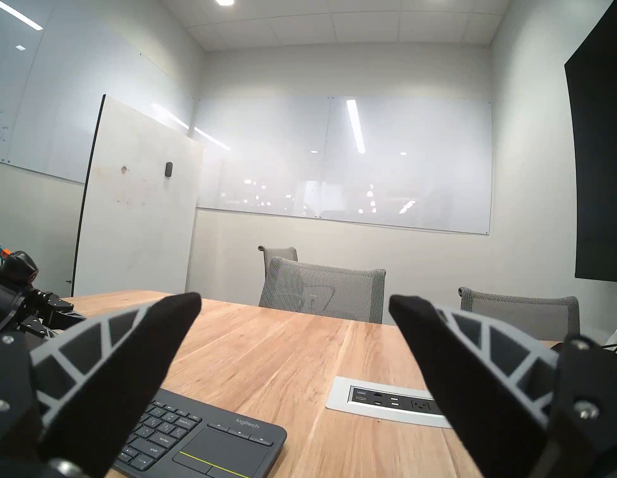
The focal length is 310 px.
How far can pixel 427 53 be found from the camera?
2.780 metres

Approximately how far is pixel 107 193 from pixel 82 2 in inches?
57.32

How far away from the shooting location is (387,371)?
0.609 metres

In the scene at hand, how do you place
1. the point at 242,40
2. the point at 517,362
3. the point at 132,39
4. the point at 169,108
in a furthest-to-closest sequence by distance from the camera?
the point at 242,40 → the point at 169,108 → the point at 132,39 → the point at 517,362

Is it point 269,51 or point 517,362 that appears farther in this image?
point 269,51

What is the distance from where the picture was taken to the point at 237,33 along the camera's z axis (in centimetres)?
299.6

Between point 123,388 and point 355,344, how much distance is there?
0.753m

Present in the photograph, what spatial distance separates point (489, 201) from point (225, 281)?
257.9 cm

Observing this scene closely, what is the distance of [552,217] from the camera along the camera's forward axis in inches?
62.08

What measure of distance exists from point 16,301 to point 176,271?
104.67 inches

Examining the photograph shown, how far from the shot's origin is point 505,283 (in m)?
2.170

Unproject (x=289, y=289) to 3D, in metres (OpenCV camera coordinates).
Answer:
(-0.071, 0.193, 1.188)

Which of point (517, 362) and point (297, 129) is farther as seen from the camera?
point (297, 129)

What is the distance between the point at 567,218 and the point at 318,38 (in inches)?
109.74

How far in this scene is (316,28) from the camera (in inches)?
110.59

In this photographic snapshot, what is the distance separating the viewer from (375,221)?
2.792 m

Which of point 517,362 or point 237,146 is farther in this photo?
point 237,146

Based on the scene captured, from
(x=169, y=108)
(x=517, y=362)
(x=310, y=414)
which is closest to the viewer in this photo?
(x=517, y=362)

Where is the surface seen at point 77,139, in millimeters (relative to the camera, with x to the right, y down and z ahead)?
(-1666, -701, 1939)

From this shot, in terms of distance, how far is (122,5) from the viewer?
81.98 inches

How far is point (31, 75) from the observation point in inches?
59.40

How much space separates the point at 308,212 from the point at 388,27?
194.6cm

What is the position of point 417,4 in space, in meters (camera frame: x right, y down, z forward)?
(0.968, -2.027, 2.347)
